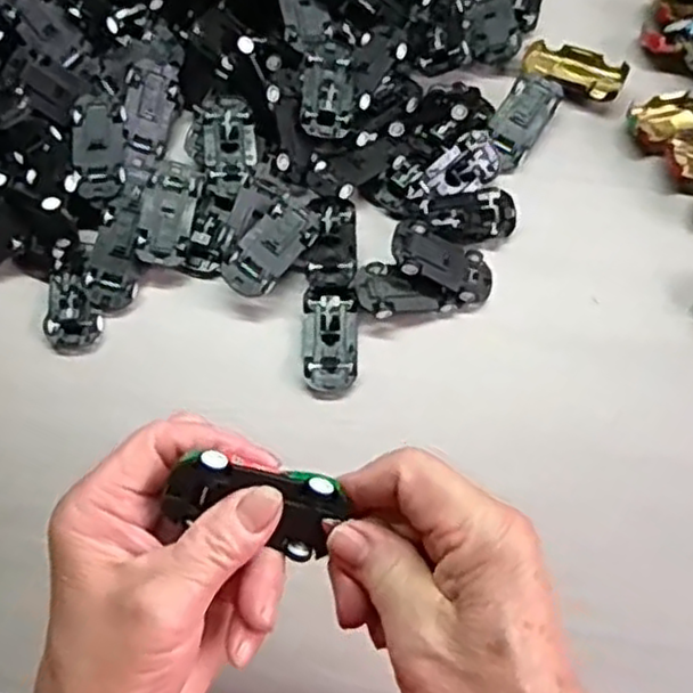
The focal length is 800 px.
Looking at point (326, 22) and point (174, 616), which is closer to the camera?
point (174, 616)

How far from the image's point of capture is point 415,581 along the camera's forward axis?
0.887 feet

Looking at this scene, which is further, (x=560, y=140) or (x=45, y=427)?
(x=560, y=140)

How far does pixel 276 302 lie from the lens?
1.510 feet

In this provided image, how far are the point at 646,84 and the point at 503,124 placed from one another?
0.09m

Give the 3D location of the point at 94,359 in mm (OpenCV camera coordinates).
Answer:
(-142, 7, 449)

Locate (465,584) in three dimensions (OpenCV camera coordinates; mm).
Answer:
(38, 76, 256)

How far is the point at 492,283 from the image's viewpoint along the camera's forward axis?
46.1 cm

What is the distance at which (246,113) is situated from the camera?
479 millimetres

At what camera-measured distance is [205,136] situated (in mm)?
475

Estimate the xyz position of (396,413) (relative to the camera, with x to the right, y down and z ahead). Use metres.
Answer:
(0.027, 0.037, 0.443)

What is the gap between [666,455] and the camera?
0.43m

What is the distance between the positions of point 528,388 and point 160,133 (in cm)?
26.8

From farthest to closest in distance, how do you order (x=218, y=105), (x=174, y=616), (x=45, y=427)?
(x=218, y=105) → (x=45, y=427) → (x=174, y=616)

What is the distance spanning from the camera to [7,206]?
1.466 feet

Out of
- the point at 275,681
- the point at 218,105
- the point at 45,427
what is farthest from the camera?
the point at 218,105

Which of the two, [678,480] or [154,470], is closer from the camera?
[154,470]

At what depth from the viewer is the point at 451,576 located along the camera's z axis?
0.26 m

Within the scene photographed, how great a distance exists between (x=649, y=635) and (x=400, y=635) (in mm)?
193

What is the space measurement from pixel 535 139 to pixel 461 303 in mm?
118

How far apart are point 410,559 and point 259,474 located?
0.197 feet

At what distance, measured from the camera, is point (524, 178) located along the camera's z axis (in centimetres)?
48.0

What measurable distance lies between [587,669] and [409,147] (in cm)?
29.9
